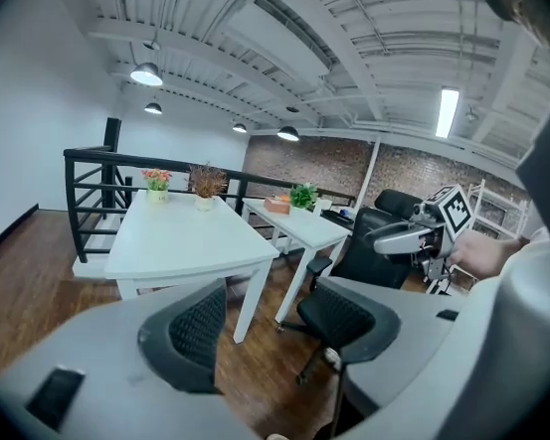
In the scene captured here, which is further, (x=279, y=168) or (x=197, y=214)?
(x=279, y=168)

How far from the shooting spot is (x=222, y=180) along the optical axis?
0.85 meters

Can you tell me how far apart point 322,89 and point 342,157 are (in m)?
2.06

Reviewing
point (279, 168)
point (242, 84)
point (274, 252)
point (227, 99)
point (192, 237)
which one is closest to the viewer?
point (192, 237)

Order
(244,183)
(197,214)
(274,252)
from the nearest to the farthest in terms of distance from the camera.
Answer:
(274,252) → (197,214) → (244,183)

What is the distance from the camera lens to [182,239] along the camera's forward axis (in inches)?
20.75

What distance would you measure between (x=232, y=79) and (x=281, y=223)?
4297 mm

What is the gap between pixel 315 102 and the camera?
3.34 m

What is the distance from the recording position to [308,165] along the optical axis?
183.81 inches

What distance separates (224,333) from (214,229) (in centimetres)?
81.1

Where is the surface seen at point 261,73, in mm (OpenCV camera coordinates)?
(-266, -3254, 2426)

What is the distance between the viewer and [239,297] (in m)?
1.27

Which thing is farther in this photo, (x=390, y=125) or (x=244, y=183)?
(x=390, y=125)

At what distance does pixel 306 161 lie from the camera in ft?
15.50

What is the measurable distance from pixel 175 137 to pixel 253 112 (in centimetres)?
308.7

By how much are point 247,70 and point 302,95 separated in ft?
5.26

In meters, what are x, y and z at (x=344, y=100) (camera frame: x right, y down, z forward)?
(1.664, -2.720, 2.702)

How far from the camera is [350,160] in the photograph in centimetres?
368.2

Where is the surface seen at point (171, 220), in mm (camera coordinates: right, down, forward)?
(-488, 12, 621)

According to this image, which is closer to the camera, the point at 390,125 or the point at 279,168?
the point at 390,125

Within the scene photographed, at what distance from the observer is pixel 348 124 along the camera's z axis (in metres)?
3.16

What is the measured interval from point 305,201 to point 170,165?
1066mm

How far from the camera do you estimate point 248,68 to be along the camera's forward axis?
2.22 m
